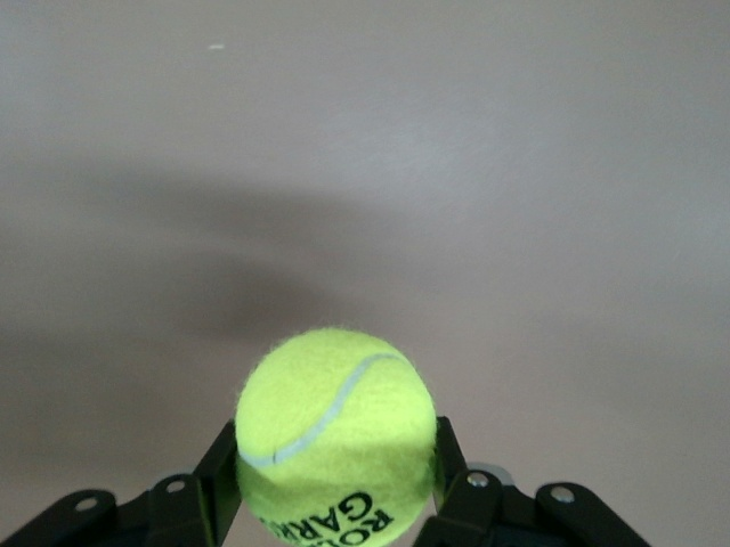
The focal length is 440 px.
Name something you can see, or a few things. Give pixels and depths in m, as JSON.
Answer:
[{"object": "ball", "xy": [337, 421], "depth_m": 0.125}]

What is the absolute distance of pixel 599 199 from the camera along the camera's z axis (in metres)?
0.364

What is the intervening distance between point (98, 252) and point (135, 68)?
0.470ft

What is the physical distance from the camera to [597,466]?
0.424m

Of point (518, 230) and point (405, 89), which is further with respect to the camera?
point (518, 230)

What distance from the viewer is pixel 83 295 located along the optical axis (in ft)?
1.169

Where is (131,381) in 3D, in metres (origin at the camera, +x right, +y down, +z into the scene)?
(-0.202, 0.091, 0.375)

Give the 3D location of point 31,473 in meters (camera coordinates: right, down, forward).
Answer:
(-0.299, 0.176, 0.389)

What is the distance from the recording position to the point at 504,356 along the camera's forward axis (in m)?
0.391

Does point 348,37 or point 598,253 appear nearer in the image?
point 348,37

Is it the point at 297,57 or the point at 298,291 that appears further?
the point at 298,291

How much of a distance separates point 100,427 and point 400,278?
293 mm

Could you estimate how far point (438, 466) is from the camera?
5.10 inches

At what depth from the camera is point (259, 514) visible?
0.427 feet

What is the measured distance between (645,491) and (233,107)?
51.9cm

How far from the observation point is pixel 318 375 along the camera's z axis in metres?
0.133

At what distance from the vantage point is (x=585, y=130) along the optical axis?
1.151ft

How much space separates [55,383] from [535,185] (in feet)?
1.427
